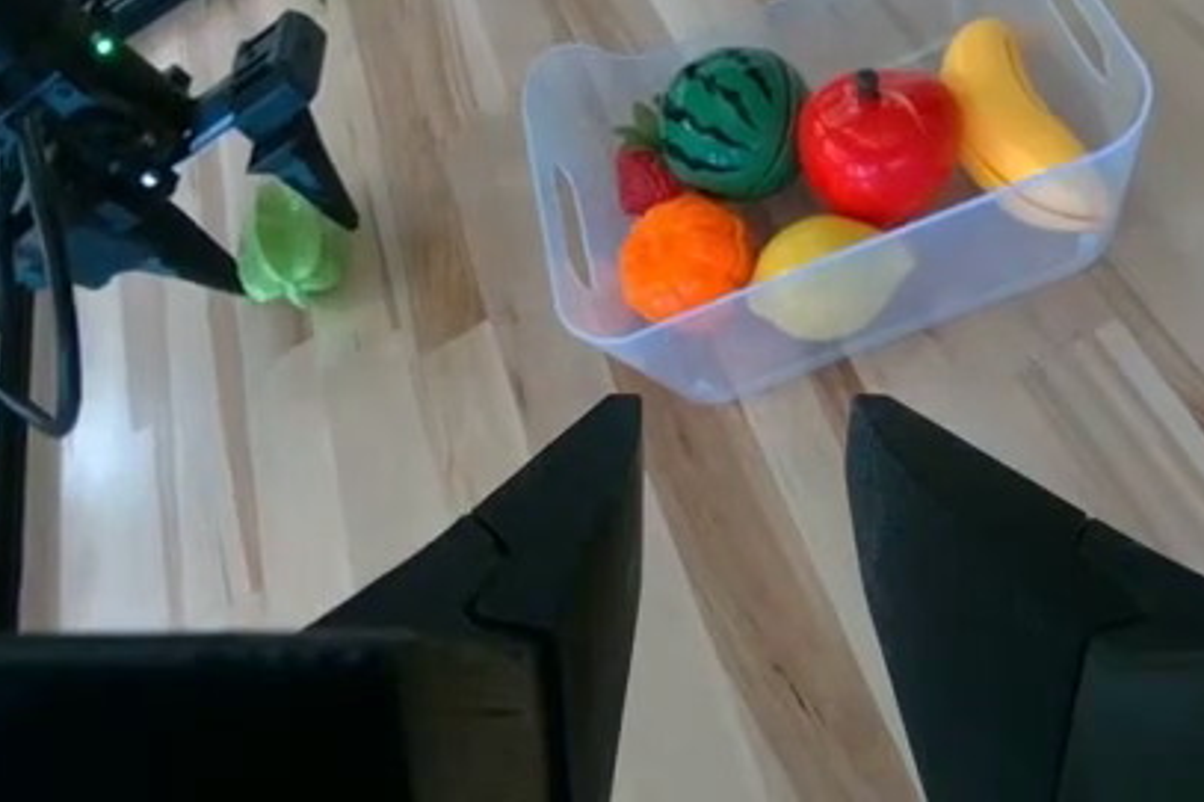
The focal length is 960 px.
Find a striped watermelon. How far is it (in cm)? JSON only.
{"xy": [732, 102], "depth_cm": 34.8}
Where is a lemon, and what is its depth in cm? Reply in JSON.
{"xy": [823, 303], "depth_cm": 30.6}
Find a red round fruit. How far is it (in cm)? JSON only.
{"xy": [883, 122], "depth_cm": 32.6}
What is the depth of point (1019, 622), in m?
0.067
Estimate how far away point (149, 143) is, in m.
0.369
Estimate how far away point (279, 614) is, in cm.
39.9
